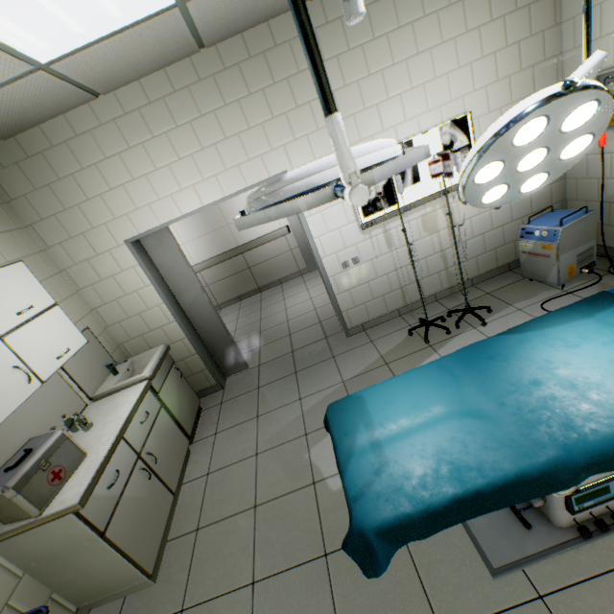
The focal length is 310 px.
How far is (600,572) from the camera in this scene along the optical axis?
1.45m

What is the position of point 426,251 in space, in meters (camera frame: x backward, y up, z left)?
(-3.71, 0.67, -1.45)

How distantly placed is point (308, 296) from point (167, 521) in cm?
392

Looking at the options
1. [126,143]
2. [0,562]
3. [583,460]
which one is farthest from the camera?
[126,143]

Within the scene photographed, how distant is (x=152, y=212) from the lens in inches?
125

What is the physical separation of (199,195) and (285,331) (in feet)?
7.88

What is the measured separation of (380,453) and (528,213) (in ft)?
12.2

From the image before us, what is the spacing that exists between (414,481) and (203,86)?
11.3ft

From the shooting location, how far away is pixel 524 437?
48.3 inches

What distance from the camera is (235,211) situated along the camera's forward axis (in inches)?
247

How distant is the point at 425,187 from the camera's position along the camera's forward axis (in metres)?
3.32

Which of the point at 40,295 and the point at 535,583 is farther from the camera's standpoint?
the point at 40,295

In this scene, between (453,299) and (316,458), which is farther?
(453,299)

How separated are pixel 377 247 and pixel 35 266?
3527 mm

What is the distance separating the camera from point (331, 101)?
601 millimetres

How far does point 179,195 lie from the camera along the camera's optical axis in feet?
10.3

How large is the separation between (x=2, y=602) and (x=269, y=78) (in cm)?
424

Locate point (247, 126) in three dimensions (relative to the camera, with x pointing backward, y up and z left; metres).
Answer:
(-2.98, 1.76, 0.58)

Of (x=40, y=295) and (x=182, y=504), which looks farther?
(x=182, y=504)

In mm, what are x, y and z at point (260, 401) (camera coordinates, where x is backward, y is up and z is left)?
(-3543, -1091, 537)

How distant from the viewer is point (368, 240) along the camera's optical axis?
3568 millimetres

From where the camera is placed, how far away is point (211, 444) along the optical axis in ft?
10.6

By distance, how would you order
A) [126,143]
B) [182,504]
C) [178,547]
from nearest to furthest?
[178,547] < [182,504] < [126,143]
